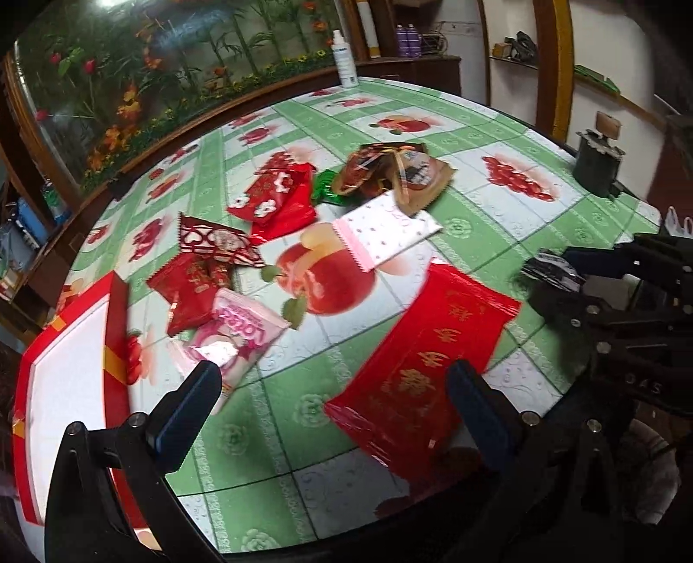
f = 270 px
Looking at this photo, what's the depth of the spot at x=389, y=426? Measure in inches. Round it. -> Looks like 4 in.
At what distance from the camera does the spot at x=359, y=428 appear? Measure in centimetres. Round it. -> Roughly 11 cm from the viewpoint.
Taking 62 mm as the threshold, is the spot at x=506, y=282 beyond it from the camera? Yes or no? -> Yes.
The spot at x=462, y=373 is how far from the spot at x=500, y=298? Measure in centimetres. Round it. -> Roughly 7 cm.
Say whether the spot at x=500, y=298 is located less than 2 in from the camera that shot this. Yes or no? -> No.
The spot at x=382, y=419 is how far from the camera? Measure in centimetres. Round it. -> I'd say 11 cm.
